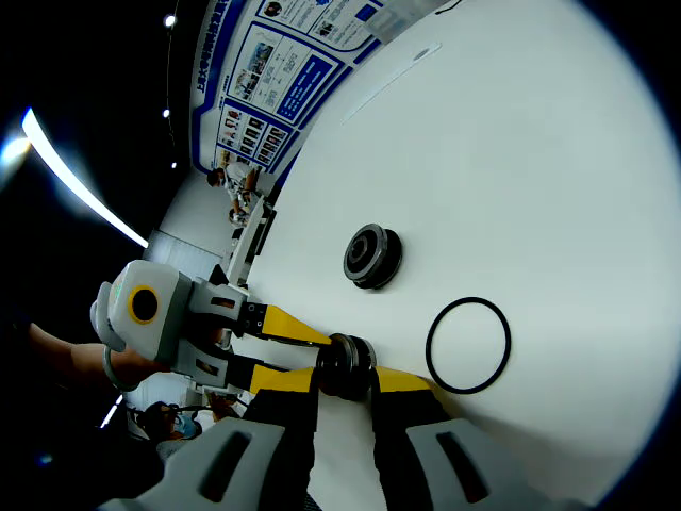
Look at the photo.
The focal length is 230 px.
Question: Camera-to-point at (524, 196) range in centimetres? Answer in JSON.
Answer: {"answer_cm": 8.0}

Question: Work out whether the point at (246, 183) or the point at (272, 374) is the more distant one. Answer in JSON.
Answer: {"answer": "point at (246, 183)"}

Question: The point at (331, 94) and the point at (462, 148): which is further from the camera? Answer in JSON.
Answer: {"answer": "point at (331, 94)"}

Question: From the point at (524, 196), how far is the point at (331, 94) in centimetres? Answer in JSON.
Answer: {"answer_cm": 246.7}

